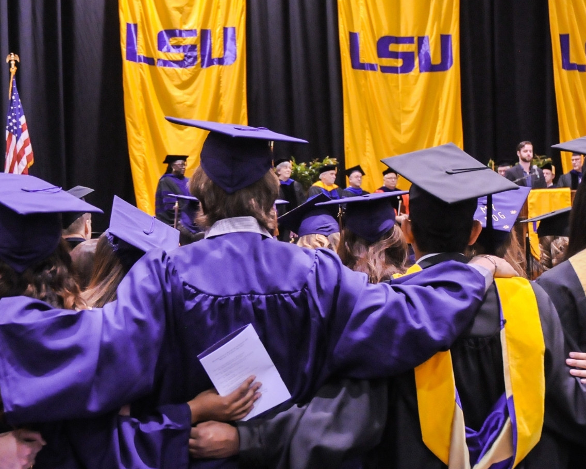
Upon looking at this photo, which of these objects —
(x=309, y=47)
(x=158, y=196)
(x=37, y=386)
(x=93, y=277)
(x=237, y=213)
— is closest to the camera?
(x=37, y=386)

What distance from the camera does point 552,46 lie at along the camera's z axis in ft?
40.3

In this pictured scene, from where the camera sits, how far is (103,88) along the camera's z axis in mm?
11345

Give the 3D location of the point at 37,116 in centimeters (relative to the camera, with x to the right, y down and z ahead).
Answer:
(-369, -171, 1077)

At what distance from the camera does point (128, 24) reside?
35.6 feet

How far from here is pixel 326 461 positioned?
1.82 m

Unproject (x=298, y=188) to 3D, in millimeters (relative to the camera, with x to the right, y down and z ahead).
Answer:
(81, -662, 10887)

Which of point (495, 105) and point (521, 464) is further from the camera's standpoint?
point (495, 105)

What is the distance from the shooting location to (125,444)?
5.91 ft

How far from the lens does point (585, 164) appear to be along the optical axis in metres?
2.24

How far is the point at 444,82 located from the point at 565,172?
8.47 ft

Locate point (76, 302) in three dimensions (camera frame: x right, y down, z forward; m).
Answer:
(-0.56, 0.18, 1.93)

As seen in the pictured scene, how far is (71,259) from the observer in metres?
2.02

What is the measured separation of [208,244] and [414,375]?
2.07 ft

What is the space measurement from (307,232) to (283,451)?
2.38 meters

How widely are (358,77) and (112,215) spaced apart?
9.45m

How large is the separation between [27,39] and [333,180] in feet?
15.9

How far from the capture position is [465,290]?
188 centimetres

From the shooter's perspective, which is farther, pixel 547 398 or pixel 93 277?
pixel 93 277

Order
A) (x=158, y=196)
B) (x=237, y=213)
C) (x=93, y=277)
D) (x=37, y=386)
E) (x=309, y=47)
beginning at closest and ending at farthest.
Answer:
(x=37, y=386) → (x=237, y=213) → (x=93, y=277) → (x=158, y=196) → (x=309, y=47)

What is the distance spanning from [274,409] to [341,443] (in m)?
0.20

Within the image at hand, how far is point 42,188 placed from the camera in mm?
2005

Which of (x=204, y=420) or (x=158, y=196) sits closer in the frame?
(x=204, y=420)
